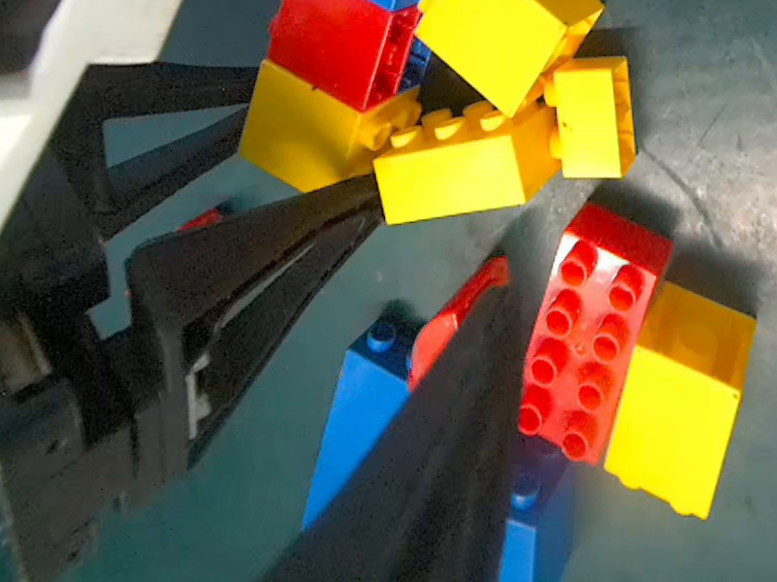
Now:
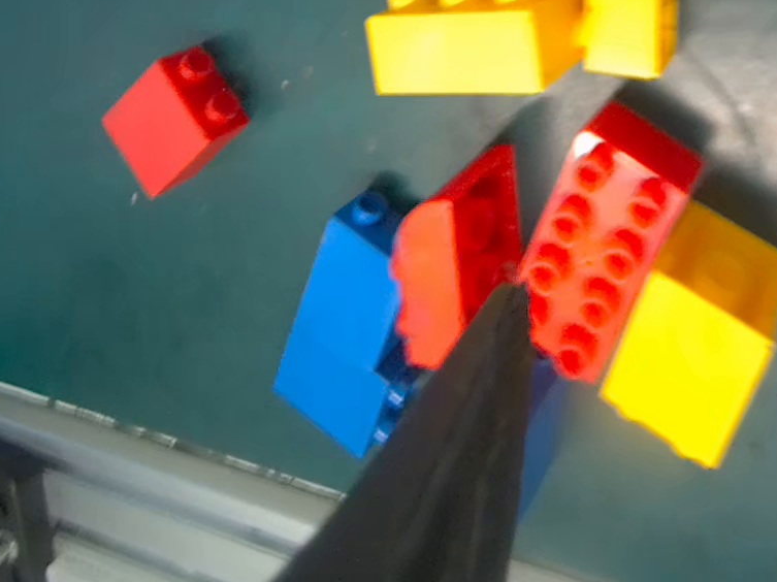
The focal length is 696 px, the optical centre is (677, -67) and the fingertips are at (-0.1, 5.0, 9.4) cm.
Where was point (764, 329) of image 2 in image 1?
[736, 383]
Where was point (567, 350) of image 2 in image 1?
[570, 435]
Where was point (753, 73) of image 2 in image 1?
[702, 161]
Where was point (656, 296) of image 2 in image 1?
[641, 368]
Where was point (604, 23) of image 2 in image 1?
[574, 135]
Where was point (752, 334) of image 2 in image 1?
[727, 388]
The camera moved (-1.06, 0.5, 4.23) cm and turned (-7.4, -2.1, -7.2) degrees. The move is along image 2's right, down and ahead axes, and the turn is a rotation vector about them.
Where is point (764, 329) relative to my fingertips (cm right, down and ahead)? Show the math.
In image 1: (736, 383)
Lens distortion: small, but non-square pixels can throw off triangulation
Depth ≈ 16.6 cm
Right of the camera ≈ 2.1 cm
Down from the camera ≈ 8.9 cm
From the fingertips = (right, down, depth) − fingertips = (2.1, 8.9, 16.6) − (-0.1, 5.0, 9.4) = (2.2, 3.9, 7.2) cm
Between the fingers? no
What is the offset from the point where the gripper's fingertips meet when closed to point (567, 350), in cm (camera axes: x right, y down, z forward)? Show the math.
In image 1: (570, 435)
Lens distortion: small, but non-square pixels can throw off triangulation
Depth ≈ 19.2 cm
Right of the camera ≈ -3.1 cm
Down from the camera ≈ 10.8 cm
From the fingertips = (right, down, depth) − fingertips = (-3.1, 10.8, 19.2) − (-0.1, 5.0, 9.4) = (-3.0, 5.8, 9.8) cm
Between the fingers? no
